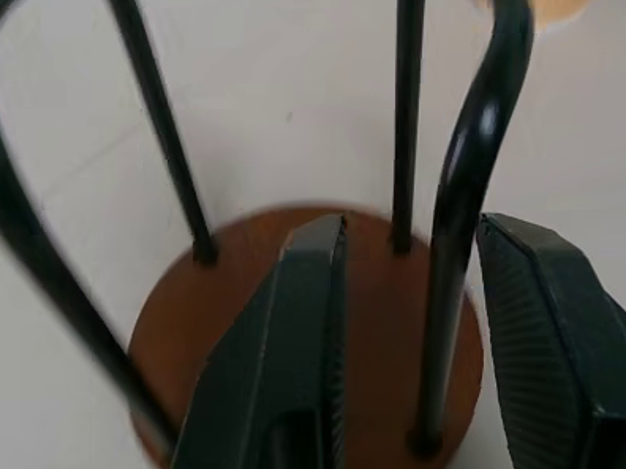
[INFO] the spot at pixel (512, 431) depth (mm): 84
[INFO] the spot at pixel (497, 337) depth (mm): 89
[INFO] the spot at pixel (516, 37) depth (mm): 71
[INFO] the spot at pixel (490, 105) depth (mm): 74
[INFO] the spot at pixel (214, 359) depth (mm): 72
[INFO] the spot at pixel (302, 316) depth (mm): 72
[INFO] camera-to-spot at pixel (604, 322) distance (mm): 69
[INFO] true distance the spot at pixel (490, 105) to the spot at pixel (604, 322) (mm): 29
